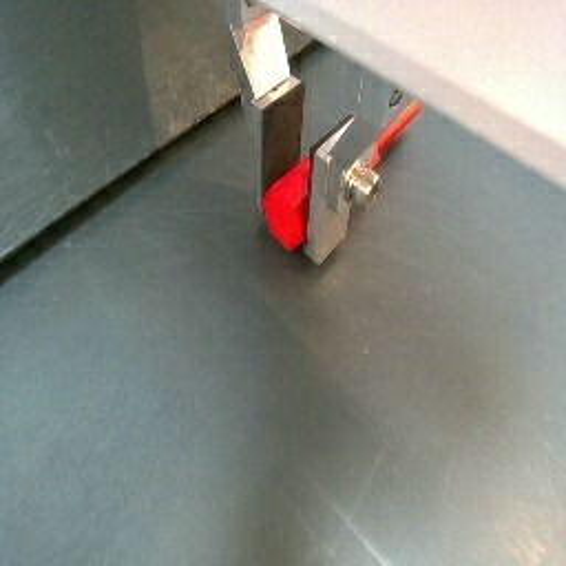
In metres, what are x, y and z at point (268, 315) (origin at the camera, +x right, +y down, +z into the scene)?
(-0.003, 0.009, 0.135)

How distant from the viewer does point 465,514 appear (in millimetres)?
103

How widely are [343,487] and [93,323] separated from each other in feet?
0.33

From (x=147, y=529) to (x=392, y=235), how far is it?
0.418 feet

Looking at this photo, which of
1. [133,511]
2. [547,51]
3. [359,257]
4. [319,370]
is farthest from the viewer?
[359,257]

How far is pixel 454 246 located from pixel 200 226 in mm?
114

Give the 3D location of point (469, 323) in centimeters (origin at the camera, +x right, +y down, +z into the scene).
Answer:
(7.6, 1.1, 13.5)

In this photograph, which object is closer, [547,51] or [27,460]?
[547,51]

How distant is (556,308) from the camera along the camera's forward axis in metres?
0.14

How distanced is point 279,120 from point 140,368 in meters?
0.09

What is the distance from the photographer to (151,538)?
0.10 metres

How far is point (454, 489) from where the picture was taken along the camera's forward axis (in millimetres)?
106

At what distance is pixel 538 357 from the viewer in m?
0.13

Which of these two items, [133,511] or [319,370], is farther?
[319,370]

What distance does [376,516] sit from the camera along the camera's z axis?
102mm

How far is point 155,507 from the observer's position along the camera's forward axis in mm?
102

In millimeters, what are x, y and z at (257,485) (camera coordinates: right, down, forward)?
(-6, 46, 106)

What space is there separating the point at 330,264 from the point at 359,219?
0.03m

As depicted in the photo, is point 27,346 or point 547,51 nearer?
point 547,51

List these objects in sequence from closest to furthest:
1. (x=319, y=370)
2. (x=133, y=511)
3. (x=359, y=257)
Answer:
(x=133, y=511), (x=319, y=370), (x=359, y=257)

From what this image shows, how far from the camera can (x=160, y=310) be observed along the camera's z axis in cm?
13.5

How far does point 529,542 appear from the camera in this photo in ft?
0.33

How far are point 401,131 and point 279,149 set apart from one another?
0.08m
